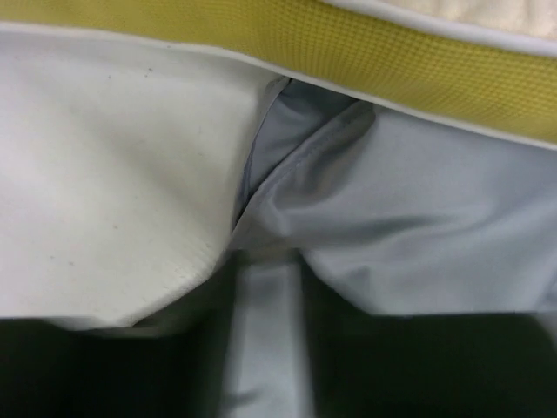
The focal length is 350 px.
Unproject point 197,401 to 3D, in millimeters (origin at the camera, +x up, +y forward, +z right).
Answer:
(-35, 62, -15)

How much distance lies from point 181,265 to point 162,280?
12 millimetres

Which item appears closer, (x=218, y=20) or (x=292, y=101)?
(x=218, y=20)

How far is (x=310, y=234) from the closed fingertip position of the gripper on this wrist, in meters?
0.020

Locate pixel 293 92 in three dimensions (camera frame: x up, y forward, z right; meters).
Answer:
(0.046, 0.134, 0.005)

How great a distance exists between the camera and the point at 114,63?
14.0cm

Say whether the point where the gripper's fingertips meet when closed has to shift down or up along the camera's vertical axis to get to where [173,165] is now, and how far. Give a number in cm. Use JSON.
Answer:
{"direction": "up", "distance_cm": 3.9}

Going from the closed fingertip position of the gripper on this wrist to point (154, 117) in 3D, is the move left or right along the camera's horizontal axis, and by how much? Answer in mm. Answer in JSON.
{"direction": "left", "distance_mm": 48}

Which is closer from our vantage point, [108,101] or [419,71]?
[419,71]

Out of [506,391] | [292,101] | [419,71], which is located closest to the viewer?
[506,391]

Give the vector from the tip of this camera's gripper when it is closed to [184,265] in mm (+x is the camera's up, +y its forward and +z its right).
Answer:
(-6, 10, -39)

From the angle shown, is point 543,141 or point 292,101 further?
point 292,101

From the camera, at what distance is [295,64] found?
0.089 meters

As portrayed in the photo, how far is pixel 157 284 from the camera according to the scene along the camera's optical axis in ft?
0.528

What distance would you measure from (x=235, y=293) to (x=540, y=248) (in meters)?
0.133

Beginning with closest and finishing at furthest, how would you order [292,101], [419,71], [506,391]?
[506,391] < [419,71] < [292,101]

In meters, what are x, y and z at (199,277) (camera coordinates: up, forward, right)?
(-0.031, 0.160, -0.037)

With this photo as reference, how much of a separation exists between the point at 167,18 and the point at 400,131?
8.9 cm

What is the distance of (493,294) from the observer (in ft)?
0.506

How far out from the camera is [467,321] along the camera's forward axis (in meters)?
0.033

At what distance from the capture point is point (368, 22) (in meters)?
0.068

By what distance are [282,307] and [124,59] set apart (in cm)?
12.8

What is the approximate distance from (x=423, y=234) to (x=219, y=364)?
10.7cm

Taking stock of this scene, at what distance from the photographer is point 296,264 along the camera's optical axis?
12.5 centimetres

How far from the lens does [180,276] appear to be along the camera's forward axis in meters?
0.160

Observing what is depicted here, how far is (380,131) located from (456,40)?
0.066 metres

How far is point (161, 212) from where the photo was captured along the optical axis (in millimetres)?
153
